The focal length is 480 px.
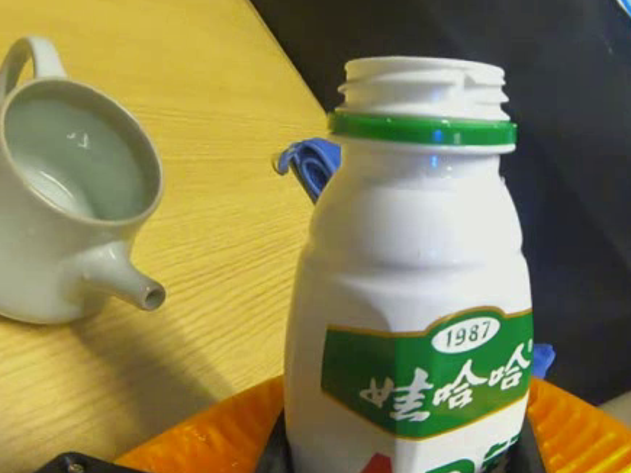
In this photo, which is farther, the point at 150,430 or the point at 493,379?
the point at 150,430

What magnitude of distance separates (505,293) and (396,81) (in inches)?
1.93

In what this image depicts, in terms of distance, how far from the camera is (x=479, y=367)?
81 mm

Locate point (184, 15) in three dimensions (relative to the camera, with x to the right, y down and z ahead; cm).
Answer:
(-14.1, -24.3, 40.3)

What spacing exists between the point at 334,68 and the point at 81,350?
440 mm

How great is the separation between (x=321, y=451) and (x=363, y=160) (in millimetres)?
75

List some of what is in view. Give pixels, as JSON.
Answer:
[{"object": "water bottle", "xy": [409, 327]}, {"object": "open teapot", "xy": [47, 189]}]

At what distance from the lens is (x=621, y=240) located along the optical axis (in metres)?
0.387

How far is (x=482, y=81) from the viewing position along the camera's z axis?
0.075 m

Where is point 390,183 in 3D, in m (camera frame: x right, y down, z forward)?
(0.013, -0.011, 0.081)

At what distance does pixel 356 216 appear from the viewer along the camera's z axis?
0.083 metres

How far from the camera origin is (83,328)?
7.03 inches

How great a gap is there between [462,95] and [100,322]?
7.13 inches

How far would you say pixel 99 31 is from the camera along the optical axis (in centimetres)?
29.3

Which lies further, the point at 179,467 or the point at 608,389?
the point at 608,389

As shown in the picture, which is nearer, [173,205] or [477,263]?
[477,263]

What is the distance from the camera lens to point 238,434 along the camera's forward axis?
0.357 ft

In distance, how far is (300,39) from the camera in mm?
504
